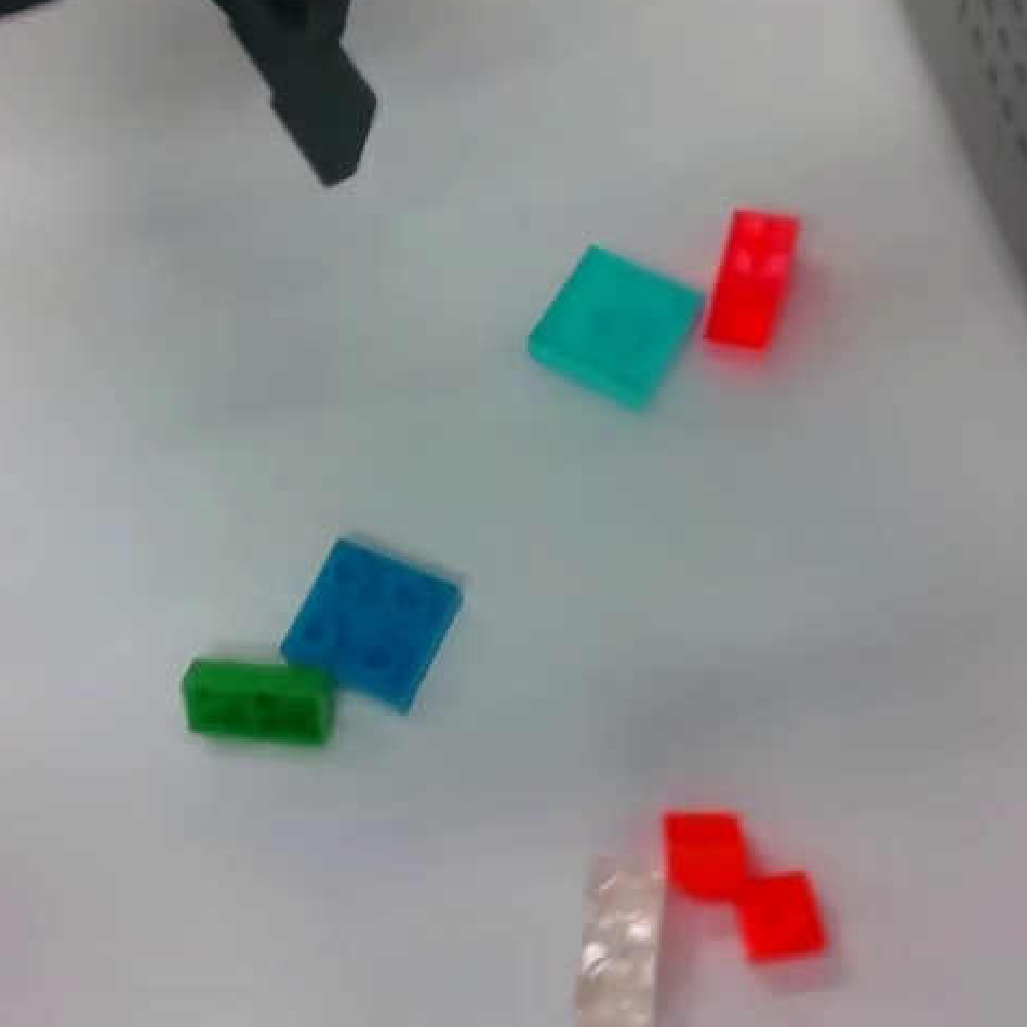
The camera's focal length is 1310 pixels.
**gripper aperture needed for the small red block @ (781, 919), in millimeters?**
~15 millimeters

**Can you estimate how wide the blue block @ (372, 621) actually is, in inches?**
~1.3 inches

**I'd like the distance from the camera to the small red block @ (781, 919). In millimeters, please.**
~255 millimeters

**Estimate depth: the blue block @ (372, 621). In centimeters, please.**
~29.0 centimeters

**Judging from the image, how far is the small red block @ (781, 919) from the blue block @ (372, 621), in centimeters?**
~10.3 centimeters

